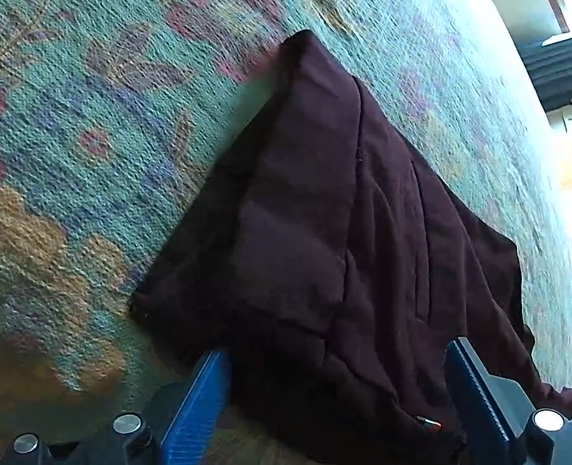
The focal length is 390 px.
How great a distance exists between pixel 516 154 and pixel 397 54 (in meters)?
0.472

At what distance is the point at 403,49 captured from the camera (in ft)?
1.077

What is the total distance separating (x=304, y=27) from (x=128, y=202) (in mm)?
163

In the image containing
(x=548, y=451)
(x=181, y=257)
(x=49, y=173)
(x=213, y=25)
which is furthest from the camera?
(x=213, y=25)

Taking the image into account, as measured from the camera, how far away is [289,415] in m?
0.137

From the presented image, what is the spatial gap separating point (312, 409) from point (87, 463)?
9.4 centimetres

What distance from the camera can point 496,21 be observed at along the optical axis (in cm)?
104.7

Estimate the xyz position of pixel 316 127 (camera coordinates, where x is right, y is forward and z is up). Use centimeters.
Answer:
(1.2, 16.4, 4.6)

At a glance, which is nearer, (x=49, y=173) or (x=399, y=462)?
(x=49, y=173)

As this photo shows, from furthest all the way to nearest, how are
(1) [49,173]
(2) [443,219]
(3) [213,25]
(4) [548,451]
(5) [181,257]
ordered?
(2) [443,219] > (3) [213,25] > (5) [181,257] > (1) [49,173] > (4) [548,451]

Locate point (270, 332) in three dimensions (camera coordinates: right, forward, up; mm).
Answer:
(-5, 122, -32)

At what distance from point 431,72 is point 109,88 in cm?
35.5

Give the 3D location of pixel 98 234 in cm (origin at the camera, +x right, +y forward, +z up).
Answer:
(-6.1, 11.3, 0.0)

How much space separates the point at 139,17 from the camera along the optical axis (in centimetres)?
13.6

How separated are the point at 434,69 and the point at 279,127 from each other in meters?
0.314

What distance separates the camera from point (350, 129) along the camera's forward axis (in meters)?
0.177

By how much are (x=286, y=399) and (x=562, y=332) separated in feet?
2.868

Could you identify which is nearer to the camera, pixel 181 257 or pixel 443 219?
pixel 181 257

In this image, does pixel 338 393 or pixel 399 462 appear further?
pixel 399 462

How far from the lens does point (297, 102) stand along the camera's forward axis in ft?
0.531

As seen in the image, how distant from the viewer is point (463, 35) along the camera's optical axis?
21.73 inches

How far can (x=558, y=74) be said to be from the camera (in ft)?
8.343

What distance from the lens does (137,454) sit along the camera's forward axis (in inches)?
2.71
